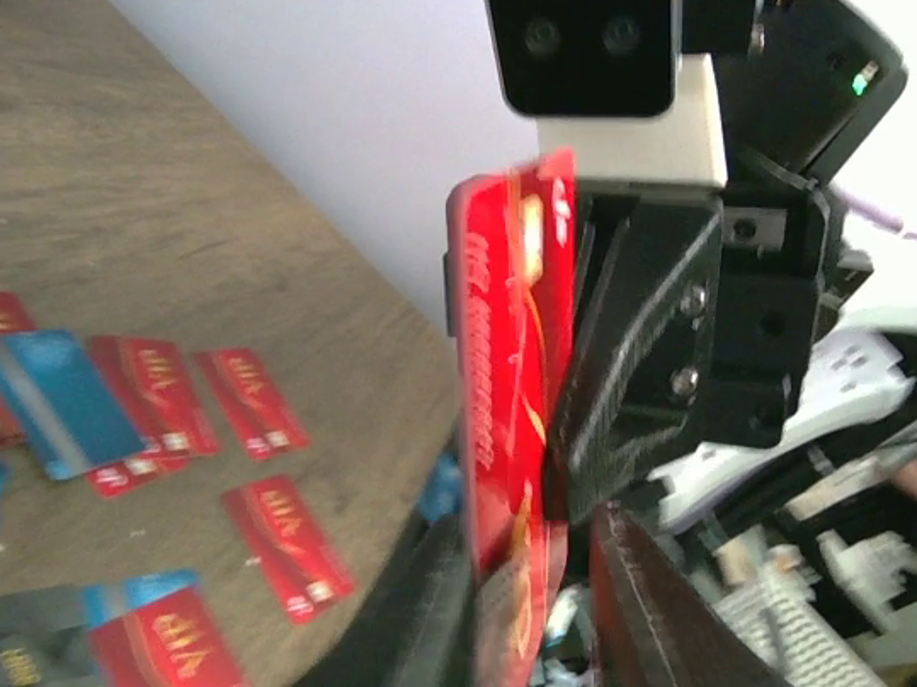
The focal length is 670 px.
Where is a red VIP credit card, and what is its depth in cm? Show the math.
Location: (305, 570)
Edge pixels: (250, 483), (326, 606)
Size in the image = √((326 - 250)² + (606 - 483)²) = 145 px
True size ≈ 8.5 cm
Distance from the camera = focal length × true size / size in the image = 670 × 8.5 / 145 = 39.3 cm
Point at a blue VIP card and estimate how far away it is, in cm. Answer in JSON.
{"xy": [46, 380], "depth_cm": 33.8}
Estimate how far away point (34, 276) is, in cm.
37.7
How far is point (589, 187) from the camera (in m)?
0.169
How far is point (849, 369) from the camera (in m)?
0.445
